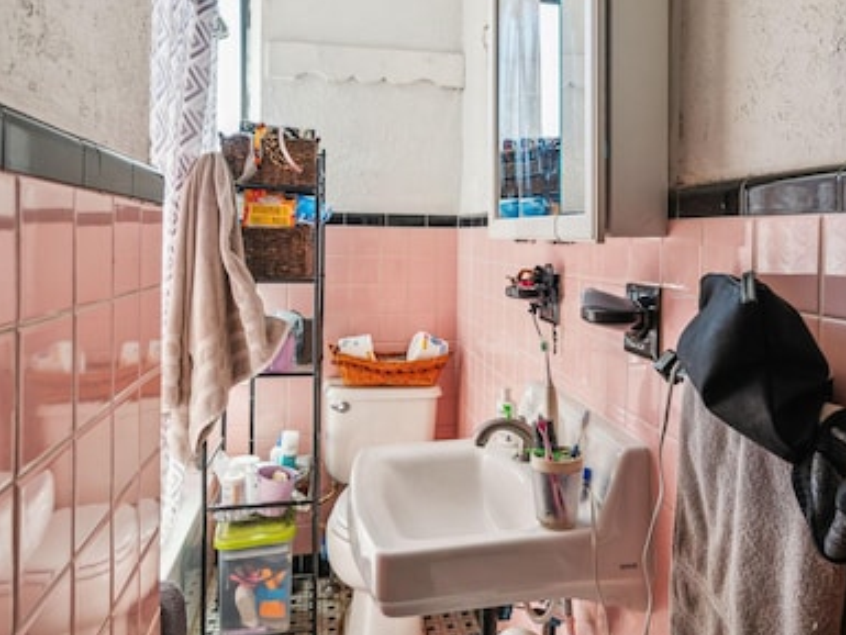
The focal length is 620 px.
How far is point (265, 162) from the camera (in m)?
1.934
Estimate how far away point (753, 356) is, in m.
0.599
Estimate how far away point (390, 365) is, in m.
2.123
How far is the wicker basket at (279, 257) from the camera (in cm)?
196.8
